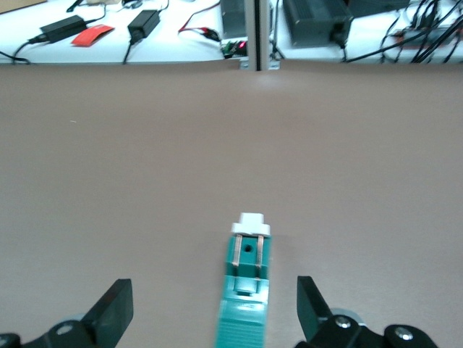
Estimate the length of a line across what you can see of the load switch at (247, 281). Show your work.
Physical span ~ 4.3 cm
Opposite edges: (224, 279), (269, 283)
Span in the image = sqrt((269 - 224)**2 + (283 - 279)**2) = 45 px
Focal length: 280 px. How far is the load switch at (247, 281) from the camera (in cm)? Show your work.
Distance from the camera = focal length * physical span / span in the image = 280 * 4.3 / 45 = 26.8 cm
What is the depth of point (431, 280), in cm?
28.2
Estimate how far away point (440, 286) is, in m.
0.278
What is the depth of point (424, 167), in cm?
37.1
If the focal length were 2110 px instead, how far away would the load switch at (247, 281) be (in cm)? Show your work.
Distance from the camera = focal length * physical span / span in the image = 2110 * 4.3 / 45 = 201.6 cm
